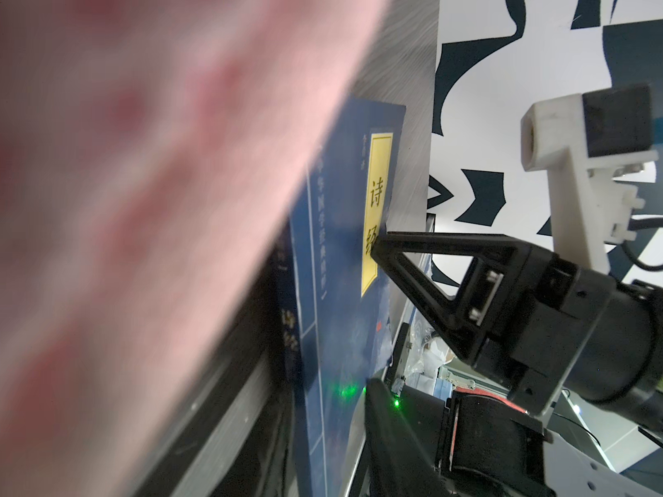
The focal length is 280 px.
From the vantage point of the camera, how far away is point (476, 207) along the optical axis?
0.468m

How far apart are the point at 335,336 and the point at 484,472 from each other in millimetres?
223

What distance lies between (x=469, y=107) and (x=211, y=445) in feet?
1.465

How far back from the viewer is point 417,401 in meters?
0.309

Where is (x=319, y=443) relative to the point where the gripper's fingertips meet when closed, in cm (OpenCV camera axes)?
(-0.3, 3.8, 3.8)

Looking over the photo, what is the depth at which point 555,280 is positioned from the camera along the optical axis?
0.124 m

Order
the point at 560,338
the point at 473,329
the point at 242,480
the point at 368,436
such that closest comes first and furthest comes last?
the point at 242,480 < the point at 368,436 < the point at 560,338 < the point at 473,329

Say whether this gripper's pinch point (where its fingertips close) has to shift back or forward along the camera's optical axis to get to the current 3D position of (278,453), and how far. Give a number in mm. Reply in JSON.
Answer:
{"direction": "back", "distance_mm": 24}

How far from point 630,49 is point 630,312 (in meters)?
0.333

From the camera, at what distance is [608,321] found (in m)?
0.125

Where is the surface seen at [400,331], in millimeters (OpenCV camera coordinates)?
(89, 99, 365)

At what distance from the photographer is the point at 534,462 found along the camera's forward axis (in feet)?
0.808

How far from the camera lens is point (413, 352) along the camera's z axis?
389 mm

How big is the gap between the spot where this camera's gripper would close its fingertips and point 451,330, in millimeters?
79

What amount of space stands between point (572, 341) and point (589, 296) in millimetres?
18

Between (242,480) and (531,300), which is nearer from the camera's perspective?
(242,480)

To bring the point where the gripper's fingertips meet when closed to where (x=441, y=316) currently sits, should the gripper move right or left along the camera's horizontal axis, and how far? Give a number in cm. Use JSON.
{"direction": "right", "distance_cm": 6.0}

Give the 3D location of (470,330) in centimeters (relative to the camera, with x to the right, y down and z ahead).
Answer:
(6.7, 3.7, 13.7)

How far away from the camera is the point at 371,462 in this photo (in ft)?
0.278

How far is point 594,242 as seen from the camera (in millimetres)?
128

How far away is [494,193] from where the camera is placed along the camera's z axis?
44.2 centimetres

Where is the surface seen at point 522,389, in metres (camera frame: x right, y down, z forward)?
(0.080, 0.055, 0.119)

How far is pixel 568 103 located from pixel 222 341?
0.185m

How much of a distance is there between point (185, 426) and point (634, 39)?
48.0cm

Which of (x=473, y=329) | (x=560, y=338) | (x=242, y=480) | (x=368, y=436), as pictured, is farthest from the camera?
(x=473, y=329)

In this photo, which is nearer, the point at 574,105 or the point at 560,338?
the point at 560,338

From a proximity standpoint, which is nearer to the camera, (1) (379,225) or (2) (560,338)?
(2) (560,338)
